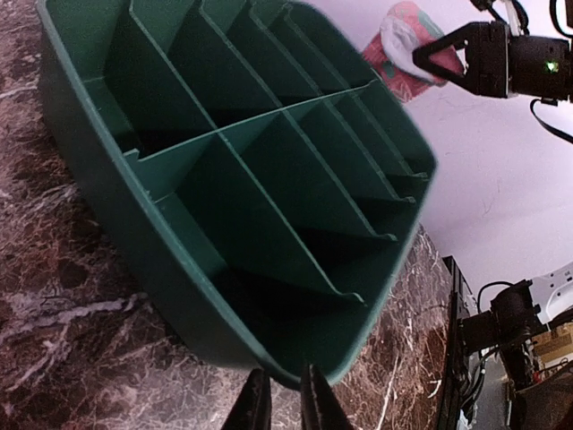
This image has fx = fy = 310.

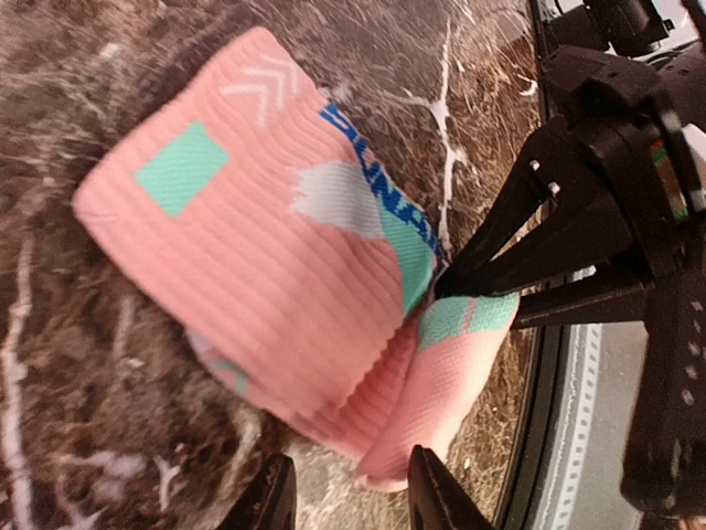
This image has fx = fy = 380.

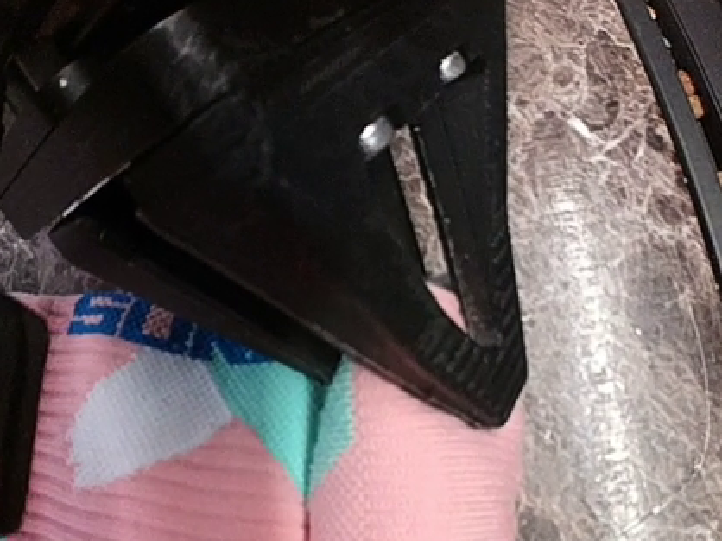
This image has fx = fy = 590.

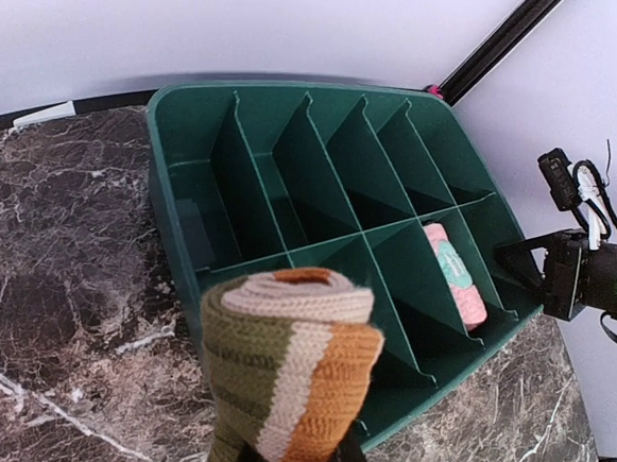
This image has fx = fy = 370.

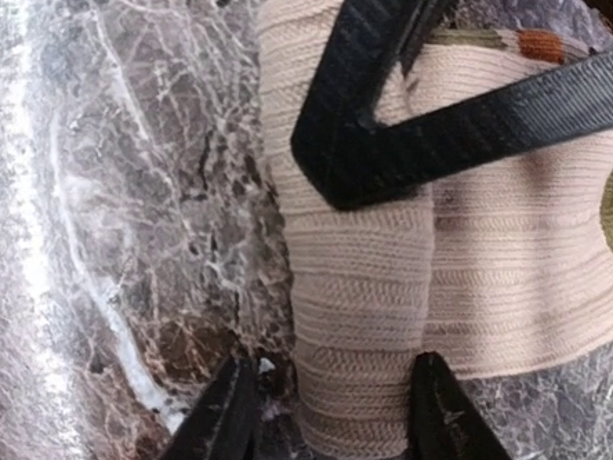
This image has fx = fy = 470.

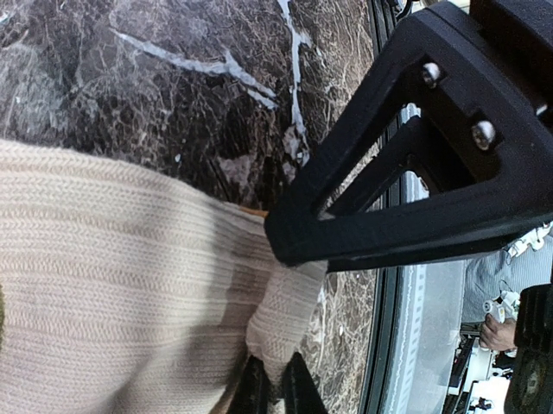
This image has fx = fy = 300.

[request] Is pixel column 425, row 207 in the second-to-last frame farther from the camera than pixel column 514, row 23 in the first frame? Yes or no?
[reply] no
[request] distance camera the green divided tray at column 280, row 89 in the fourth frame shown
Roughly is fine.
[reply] 10 in
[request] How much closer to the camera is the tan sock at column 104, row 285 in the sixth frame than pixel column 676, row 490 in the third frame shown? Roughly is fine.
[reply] 2 in
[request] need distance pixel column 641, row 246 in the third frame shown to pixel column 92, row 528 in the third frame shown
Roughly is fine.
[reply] 6 in
